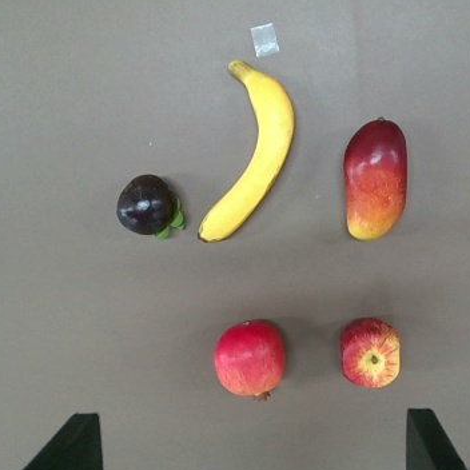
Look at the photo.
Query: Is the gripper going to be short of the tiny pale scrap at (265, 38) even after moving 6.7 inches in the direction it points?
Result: Yep.
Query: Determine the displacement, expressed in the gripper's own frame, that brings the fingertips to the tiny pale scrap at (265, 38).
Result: Left by 0.6 inches, up by 8.8 inches, forward by 15.3 inches.
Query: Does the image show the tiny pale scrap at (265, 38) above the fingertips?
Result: Yep.
